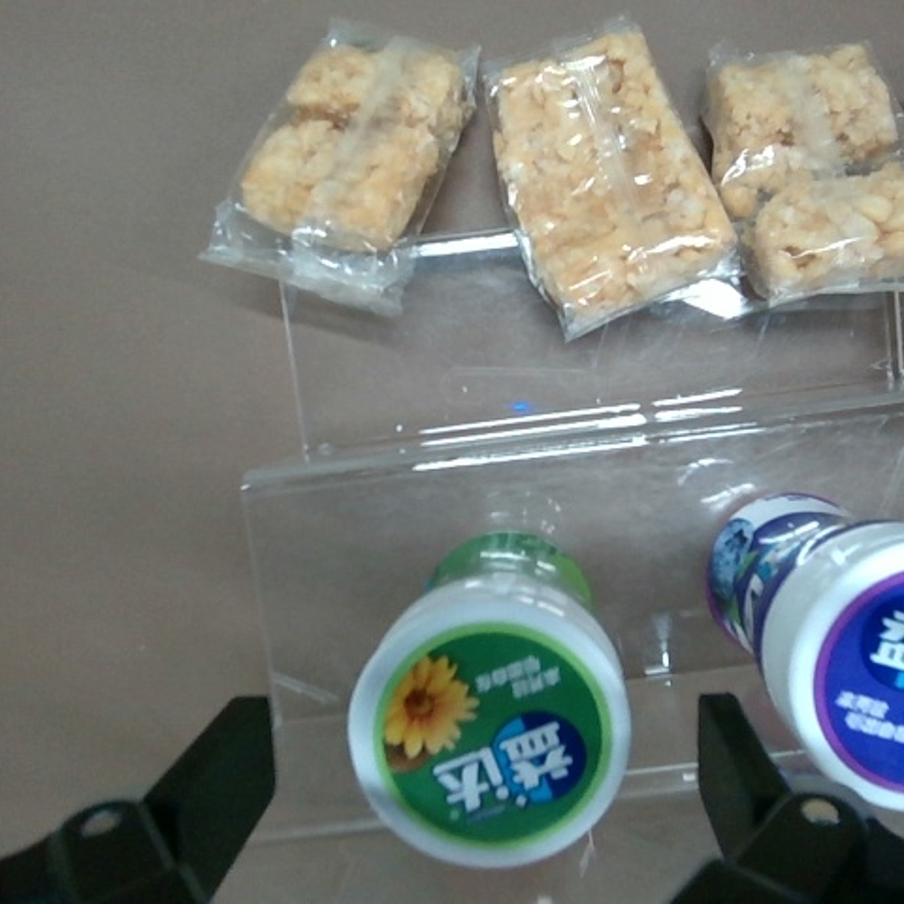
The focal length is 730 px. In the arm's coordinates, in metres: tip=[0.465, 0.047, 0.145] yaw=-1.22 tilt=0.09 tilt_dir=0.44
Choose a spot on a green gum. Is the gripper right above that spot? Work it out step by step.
Green gum: at (486, 718)
Spot straight below the gripper: (491, 702)
Error right in the picture ≈ 0.000 m
Error up in the picture ≈ 0.003 m
Picture right, in the arm's axes = (cos(yaw), sin(yaw)) = (cos(-1.22), sin(-1.22)) = (0.344, -0.939)
Picture up, in the arm's axes = (-sin(yaw), cos(yaw)) = (0.939, 0.344)
Move = error right * picture right + error up * picture up = 0.000 * (0.344, -0.939) + 0.003 * (0.939, 0.344) = (0.003, 0.001) m
Goal = tip + move = (0.465, 0.047) + (0.003, 0.001) = (0.468, 0.048) m
Distance to move = sqrt(0.003^2 + 0.001^2) = 0.003 m
Lined up (within 0.02 m)? 0.003 < 0.02, so yes
